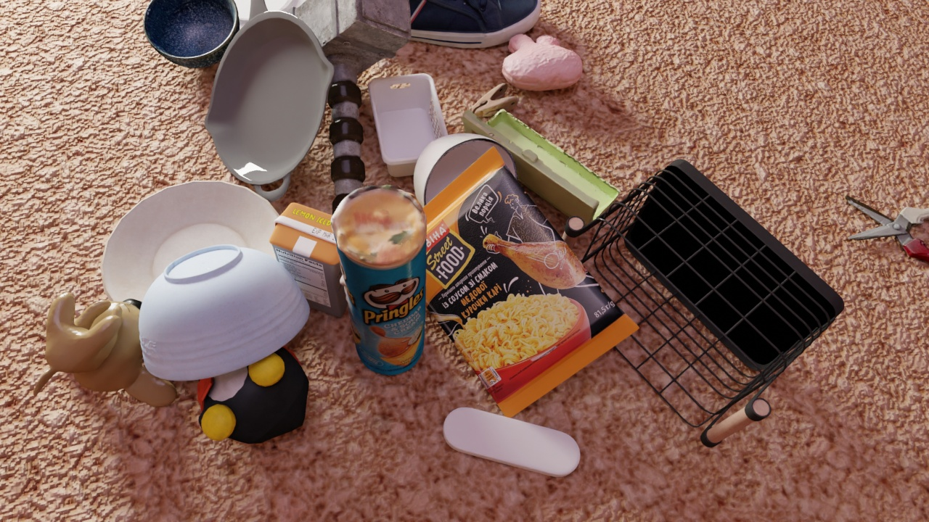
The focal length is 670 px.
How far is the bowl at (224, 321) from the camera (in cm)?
59.3
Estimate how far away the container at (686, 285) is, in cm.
65.8
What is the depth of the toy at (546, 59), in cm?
88.0
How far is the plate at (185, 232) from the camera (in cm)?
70.9
